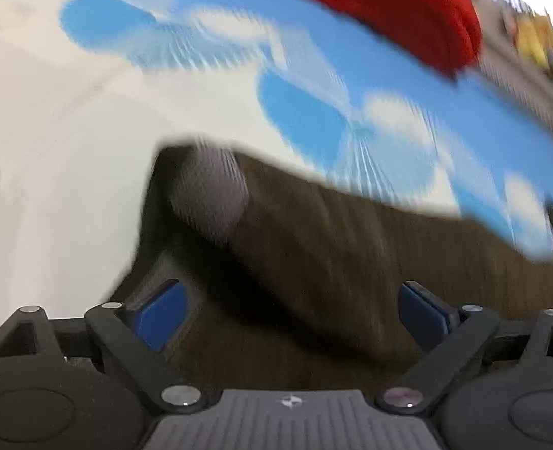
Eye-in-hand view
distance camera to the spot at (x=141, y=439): 5.1cm.
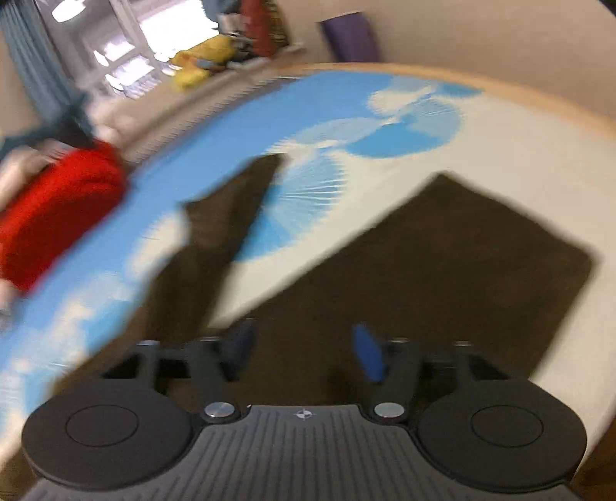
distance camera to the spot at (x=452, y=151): 37.8cm.
